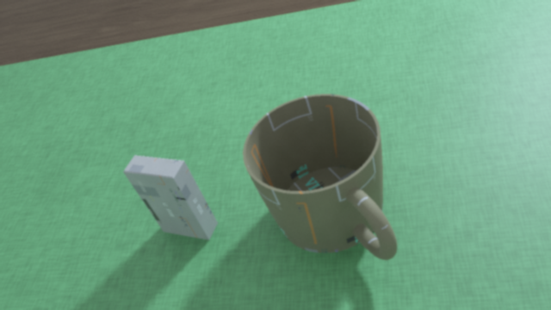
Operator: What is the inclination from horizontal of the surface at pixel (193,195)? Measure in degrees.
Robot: 90
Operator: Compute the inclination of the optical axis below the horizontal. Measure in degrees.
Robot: 43
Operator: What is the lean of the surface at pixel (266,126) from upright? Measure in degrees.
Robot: 2
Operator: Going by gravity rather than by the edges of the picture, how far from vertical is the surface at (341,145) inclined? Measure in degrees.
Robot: 6
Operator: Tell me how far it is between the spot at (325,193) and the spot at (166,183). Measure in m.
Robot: 0.110
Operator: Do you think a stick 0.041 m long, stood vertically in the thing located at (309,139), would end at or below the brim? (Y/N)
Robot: Y
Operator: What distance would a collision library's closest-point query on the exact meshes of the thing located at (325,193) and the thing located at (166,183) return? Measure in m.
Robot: 0.041
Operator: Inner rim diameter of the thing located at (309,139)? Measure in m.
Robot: 0.084
